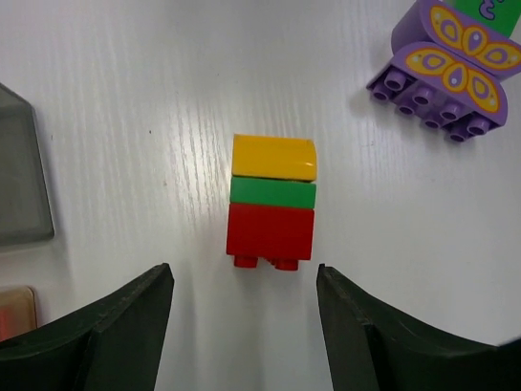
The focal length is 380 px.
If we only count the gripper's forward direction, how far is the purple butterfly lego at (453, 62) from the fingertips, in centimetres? 8.9
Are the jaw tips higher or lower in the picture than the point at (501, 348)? higher
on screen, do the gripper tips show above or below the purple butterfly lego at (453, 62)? below
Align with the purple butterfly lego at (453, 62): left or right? right
